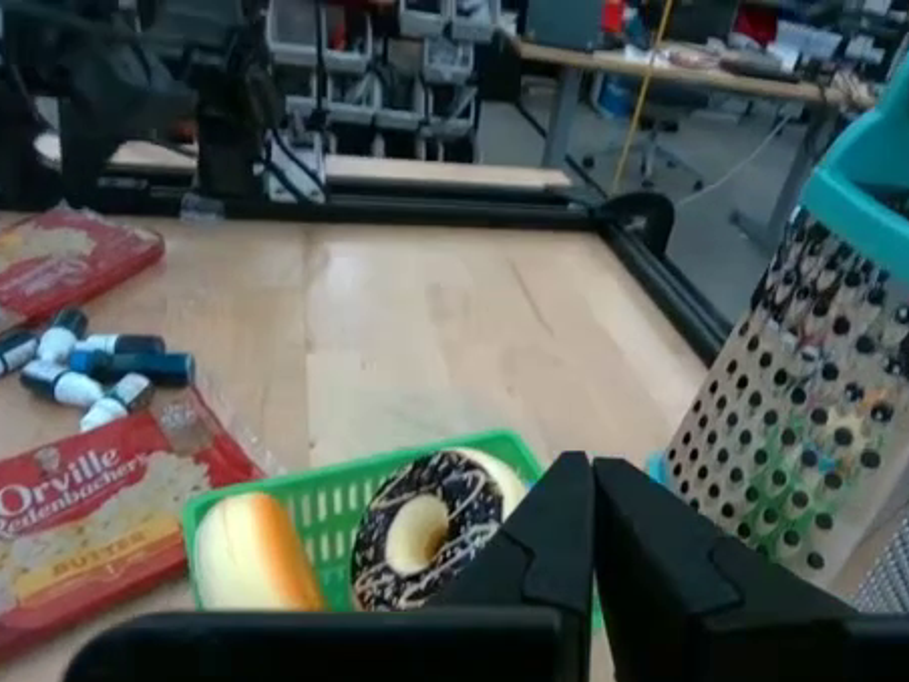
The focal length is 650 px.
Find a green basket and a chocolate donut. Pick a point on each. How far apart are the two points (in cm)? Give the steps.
Green basket: pixel (326, 493), depth: about 28.5 cm
Chocolate donut: pixel (443, 503), depth: about 25.4 cm
Offset in the image plane: about 5.5 cm
Depth offset = 28.5 - 25.4 = 3.1 cm
Straight-line distance = sqrt(offset in the image plane^2 + depth offset^2) = sqrt(5.5^2 + 3.1^2) = 6.3 cm
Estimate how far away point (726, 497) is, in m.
0.304
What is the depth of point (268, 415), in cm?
38.7
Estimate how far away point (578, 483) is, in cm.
9.1
